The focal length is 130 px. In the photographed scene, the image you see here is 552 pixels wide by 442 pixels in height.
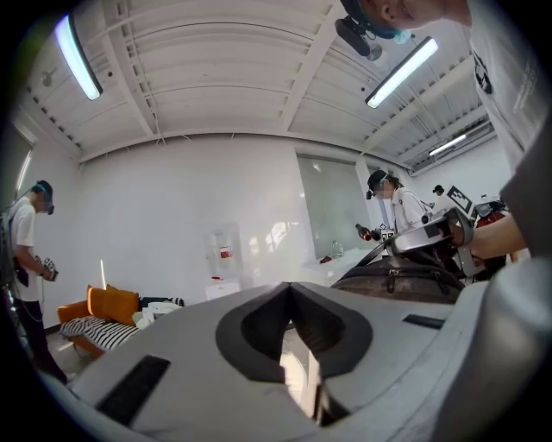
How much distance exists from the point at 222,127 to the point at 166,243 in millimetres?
1544

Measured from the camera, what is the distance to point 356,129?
184.4 centimetres

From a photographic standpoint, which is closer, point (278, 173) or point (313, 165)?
point (278, 173)

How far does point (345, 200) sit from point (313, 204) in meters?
0.663

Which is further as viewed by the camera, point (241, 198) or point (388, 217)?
point (388, 217)

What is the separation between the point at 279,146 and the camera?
1.803 meters

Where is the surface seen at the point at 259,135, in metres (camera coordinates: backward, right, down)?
(-1.736, -0.354, -1.225)

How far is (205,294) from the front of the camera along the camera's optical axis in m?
1.103

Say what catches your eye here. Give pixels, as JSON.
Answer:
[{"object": "water dispenser", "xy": [222, 256]}]

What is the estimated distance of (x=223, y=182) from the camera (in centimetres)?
143.3

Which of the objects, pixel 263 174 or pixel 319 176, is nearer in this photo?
pixel 263 174

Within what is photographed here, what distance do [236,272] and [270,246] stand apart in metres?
0.458

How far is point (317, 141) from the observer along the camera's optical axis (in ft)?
6.614

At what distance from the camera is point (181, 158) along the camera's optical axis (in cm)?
132.1

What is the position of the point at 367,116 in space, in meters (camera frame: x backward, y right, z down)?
(-1.571, 1.385, -1.651)

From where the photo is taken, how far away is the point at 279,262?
1418 mm

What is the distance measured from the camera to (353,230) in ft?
6.355

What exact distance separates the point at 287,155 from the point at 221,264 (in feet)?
5.394
